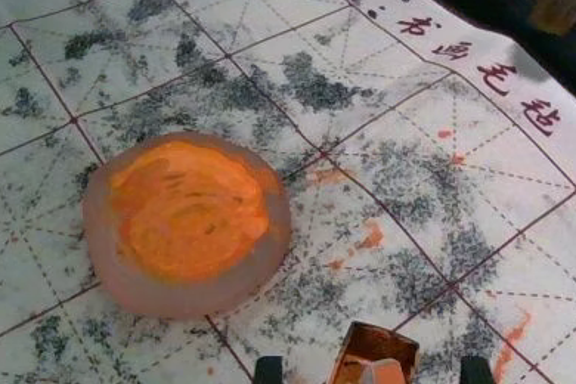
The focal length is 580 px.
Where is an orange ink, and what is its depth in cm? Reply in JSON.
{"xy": [186, 198], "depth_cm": 27.7}
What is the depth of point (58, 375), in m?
0.24
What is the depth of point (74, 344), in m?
0.24
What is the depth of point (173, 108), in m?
0.33
